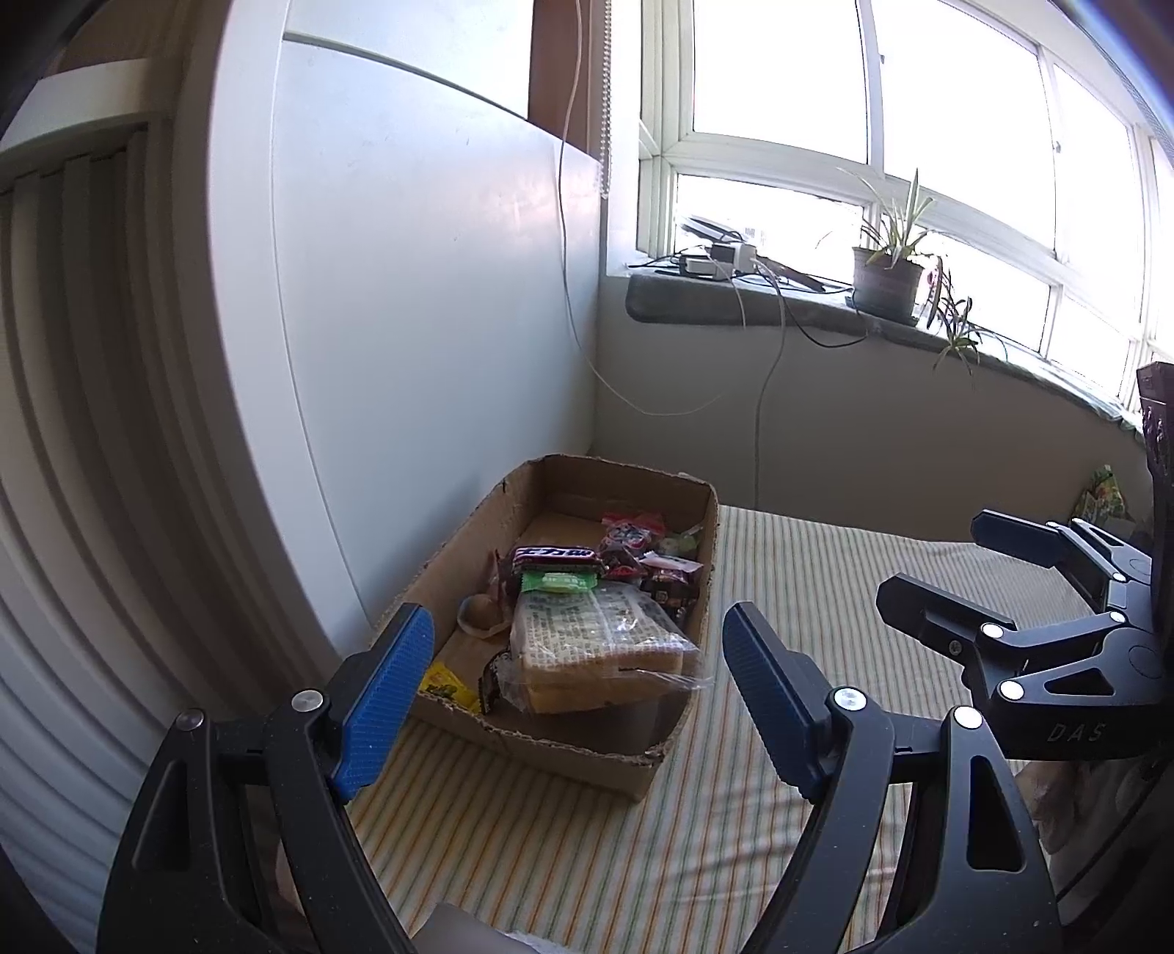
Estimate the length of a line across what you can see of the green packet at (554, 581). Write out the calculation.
True size ≈ 4.7 cm
Edges: (522, 581), (596, 583)
Size in the image = √((596 − 522)² + (583 − 581)²) = 74 px
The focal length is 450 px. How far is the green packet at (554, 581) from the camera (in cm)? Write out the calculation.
Depth = focal length × true size / size in the image = 450 × 4.7 / 74 = 28.6 cm
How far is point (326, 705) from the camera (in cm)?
7.0
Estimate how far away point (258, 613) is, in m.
0.23
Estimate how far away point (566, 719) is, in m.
0.25
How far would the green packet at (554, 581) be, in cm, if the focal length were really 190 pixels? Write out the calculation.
Depth = focal length × true size / size in the image = 190 × 4.7 / 74 = 12.1 cm
